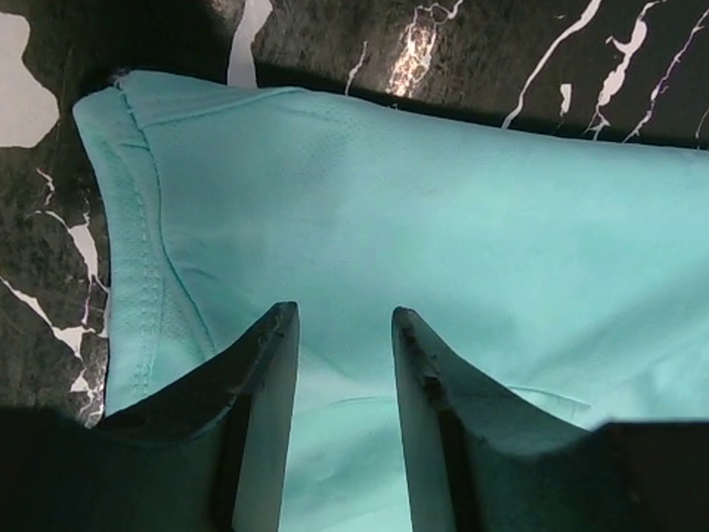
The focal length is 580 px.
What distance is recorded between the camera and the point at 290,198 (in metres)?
0.166

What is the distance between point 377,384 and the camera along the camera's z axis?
0.733 feet

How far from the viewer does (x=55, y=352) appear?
0.551 feet

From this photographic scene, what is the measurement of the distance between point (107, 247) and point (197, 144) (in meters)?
0.039

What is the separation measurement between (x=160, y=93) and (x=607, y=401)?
0.885ft

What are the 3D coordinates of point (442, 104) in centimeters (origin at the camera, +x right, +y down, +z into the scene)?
(2.6, -4.9, 17.1)

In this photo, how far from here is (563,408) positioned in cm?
28.1

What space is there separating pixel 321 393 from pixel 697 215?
0.182 m

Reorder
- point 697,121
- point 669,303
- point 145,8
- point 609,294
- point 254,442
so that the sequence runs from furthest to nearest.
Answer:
1. point 669,303
2. point 609,294
3. point 697,121
4. point 145,8
5. point 254,442

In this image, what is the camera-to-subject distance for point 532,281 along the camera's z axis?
235mm

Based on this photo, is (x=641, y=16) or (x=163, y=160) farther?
(x=641, y=16)

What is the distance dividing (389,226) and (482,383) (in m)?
0.100

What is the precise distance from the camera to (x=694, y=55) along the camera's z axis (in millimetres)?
202

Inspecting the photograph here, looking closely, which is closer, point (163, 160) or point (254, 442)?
point (254, 442)

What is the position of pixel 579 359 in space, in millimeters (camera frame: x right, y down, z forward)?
(107, 44, 274)

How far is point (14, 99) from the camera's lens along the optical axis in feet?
0.410

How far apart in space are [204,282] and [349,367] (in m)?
0.068

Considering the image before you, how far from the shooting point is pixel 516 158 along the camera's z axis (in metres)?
0.192

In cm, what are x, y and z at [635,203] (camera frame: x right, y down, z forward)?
(11.3, -2.5, 23.0)

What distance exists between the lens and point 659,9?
0.601ft

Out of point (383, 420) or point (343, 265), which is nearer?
point (343, 265)

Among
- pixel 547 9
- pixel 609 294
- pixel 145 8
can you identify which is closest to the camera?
pixel 145 8
